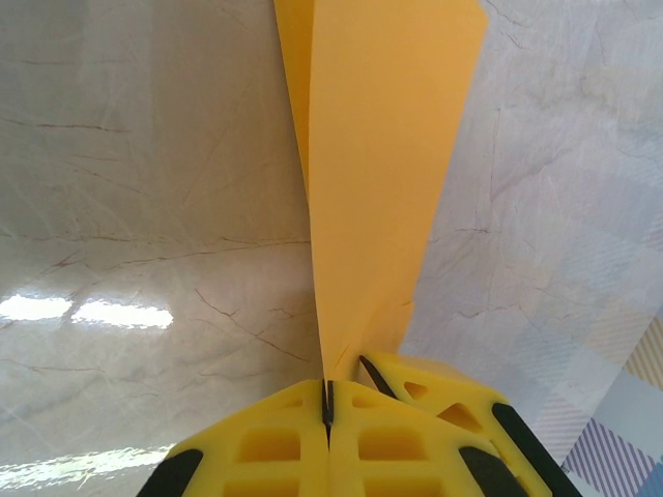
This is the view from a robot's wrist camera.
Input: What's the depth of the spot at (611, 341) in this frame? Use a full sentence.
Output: The picture puts the spot at (611, 341) at a depth of 43.7 centimeters.
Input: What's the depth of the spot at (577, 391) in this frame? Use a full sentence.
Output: The picture puts the spot at (577, 391) at a depth of 44.4 centimeters.
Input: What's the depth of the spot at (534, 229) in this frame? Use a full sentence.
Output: The picture puts the spot at (534, 229) at a depth of 22.5 centimeters.
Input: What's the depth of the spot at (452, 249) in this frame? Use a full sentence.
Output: The picture puts the spot at (452, 249) at a depth of 18.5 centimeters.
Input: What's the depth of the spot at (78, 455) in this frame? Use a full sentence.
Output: The picture puts the spot at (78, 455) at a depth of 11.7 centimeters.
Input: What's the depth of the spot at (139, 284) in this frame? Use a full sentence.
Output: The picture puts the spot at (139, 284) at a depth of 10.7 centimeters.
